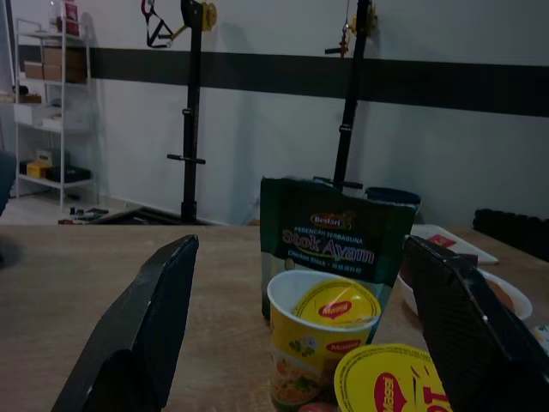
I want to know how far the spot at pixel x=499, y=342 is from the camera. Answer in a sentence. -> That's 6.4 centimeters.
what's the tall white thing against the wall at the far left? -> a shelf rack with boxes on it
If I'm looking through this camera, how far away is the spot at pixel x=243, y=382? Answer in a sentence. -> The camera is 29.7 centimeters from the spot at pixel x=243, y=382.
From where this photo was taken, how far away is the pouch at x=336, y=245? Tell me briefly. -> Close to 35.7 centimeters.
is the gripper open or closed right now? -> it's open
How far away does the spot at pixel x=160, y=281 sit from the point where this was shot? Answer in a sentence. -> I'd estimate 7.6 centimeters.
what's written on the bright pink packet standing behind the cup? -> the packet is dark green, not pink; it says stok ayam
